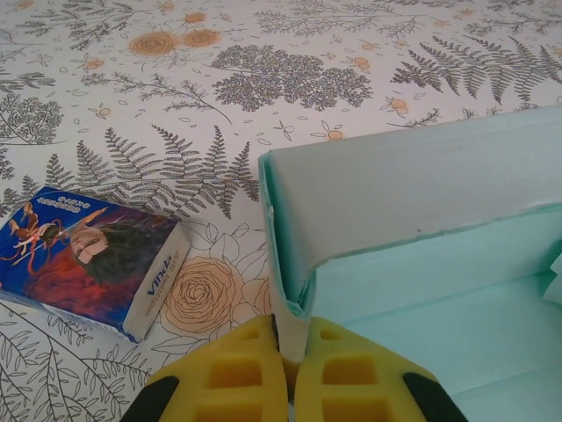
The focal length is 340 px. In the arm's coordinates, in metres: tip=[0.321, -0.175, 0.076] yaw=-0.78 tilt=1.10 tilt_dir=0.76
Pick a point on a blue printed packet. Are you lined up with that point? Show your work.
Blue printed packet: pixel (87, 263)
Where the gripper would land if it went straight down: (290, 336)
Gap right in the picture ~ -0.083 m
Gap up in the picture ~ 0.041 m
Picture right, in the arm's axes = (cos(yaw), sin(yaw)) = (cos(-0.78), sin(-0.78)) = (0.711, -0.703)
Picture up, in the arm's axes = (-sin(yaw), cos(yaw)) = (0.703, 0.711)
Move = gap right * picture right + gap up * picture up = -0.083 * (0.711, -0.703) + 0.041 * (0.703, 0.711) = (-0.030, 0.087) m
New position = tip + move = (0.321, -0.175) + (-0.030, 0.087) = (0.291, -0.088) m
Distance to move = sqrt((-0.030)**2 + 0.087**2) = 0.092 m
Lined up (within 0.02 m)? 0.092 >= 0.02, so no
